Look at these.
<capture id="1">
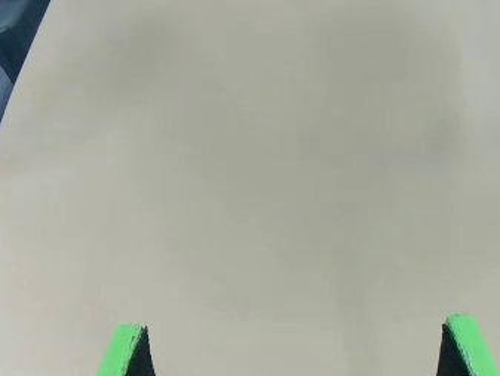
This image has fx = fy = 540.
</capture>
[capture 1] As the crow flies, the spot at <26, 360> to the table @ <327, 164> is 275 millimeters.
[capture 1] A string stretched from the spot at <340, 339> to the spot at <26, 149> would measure 311 millimeters.
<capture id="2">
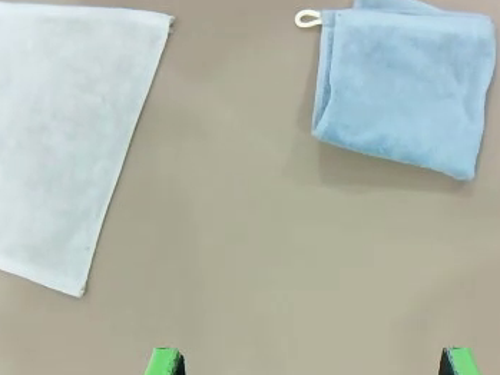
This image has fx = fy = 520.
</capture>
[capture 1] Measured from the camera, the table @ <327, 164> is 418 millimeters away.
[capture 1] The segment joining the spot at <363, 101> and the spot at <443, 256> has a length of 150 millimeters.
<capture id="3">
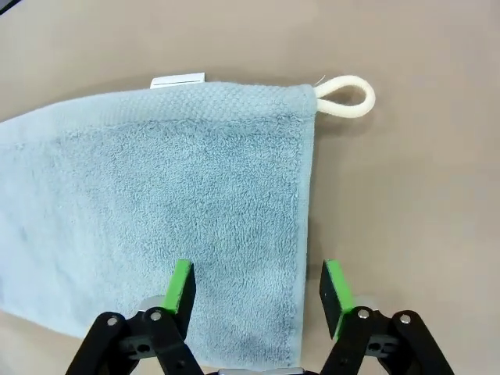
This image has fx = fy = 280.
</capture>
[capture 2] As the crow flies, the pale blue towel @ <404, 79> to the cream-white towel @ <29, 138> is 438 millimeters.
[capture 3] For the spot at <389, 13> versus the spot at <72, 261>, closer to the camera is the spot at <389, 13>.
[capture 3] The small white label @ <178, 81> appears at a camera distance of 139 millimeters.
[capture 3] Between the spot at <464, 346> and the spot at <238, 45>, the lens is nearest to the spot at <238, 45>.
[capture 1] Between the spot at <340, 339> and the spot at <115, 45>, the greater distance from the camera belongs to the spot at <115, 45>.
